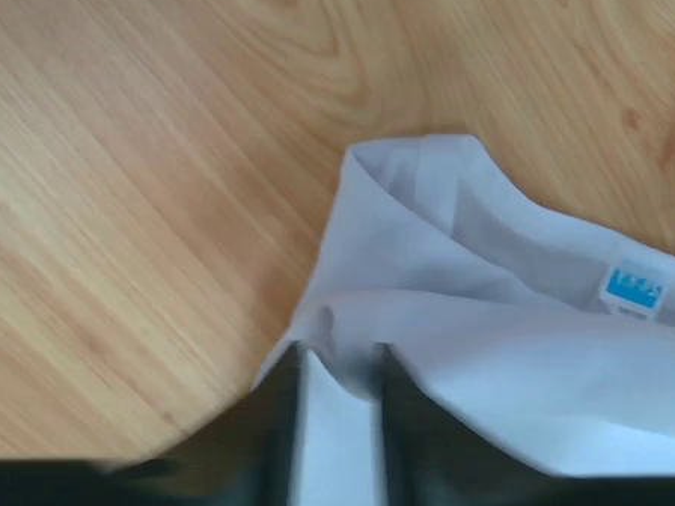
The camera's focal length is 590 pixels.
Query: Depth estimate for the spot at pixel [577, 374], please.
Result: 20.2 cm
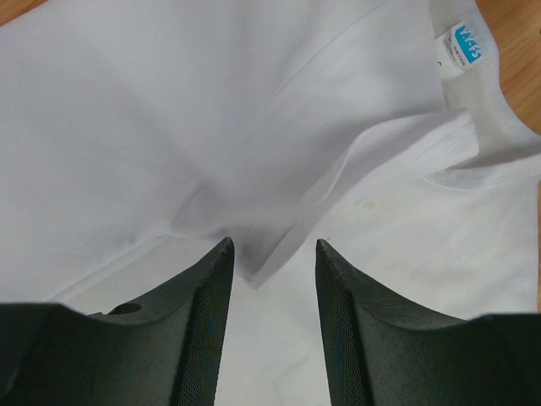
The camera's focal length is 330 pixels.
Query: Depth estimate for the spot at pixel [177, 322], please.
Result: 6.6 cm
